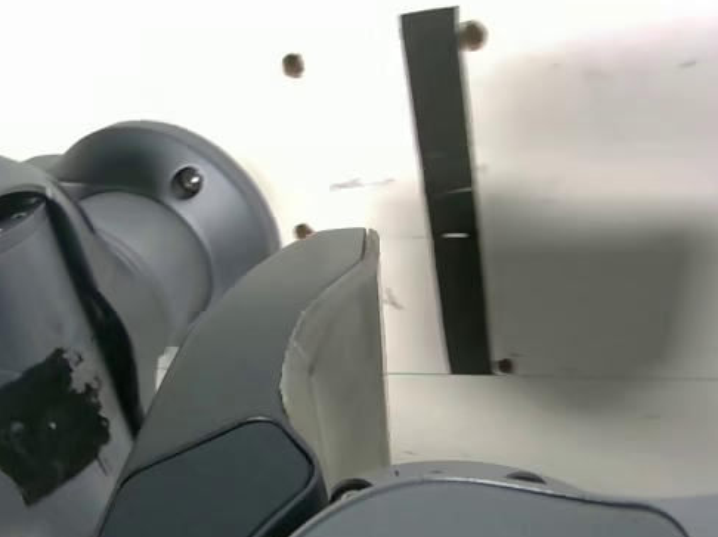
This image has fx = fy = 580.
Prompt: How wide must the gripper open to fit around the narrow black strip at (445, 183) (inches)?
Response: 0.7

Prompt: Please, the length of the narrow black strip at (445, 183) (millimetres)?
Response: 149

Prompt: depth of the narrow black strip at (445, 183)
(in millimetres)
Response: 216

